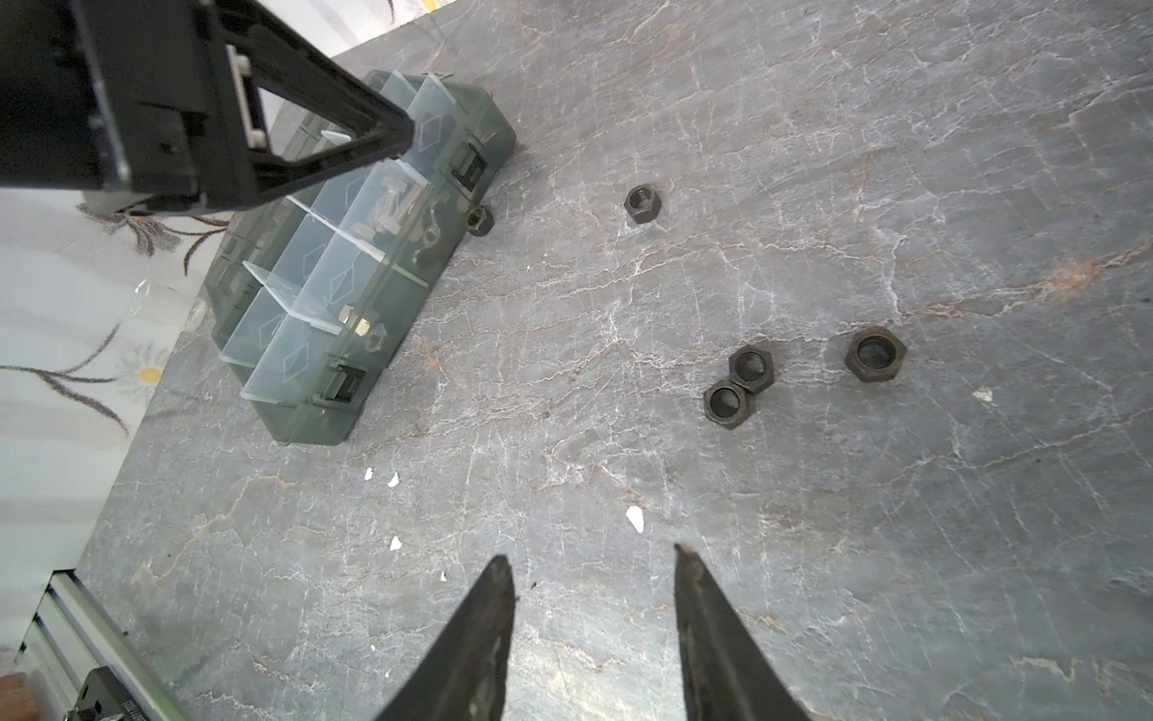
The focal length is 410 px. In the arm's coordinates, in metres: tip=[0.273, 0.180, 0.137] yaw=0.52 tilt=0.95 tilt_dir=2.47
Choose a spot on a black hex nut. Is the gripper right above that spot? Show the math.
Black hex nut: pixel (750, 364)
Spot straight below the gripper: (707, 549)
Offset right in the image ≈ 0.033 m
Offset up in the image ≈ 0.082 m
Image right, in the arm's axes = (cos(yaw), sin(yaw)) = (cos(0.52), sin(0.52)) = (0.868, 0.497)
Image up, in the arm's axes = (-sin(yaw), cos(yaw)) = (-0.497, 0.868)
Move = offset right * image right + offset up * image up = 0.033 * (0.868, 0.497) + 0.082 * (-0.497, 0.868) = (-0.012, 0.088) m
Target = tip + move = (0.273, 0.180) + (-0.012, 0.088) = (0.261, 0.268) m
Distance to move = sqrt((-0.012)^2 + 0.088^2) = 0.089 m
Lined up (within 0.02 m)? 0.089 >= 0.02, so no
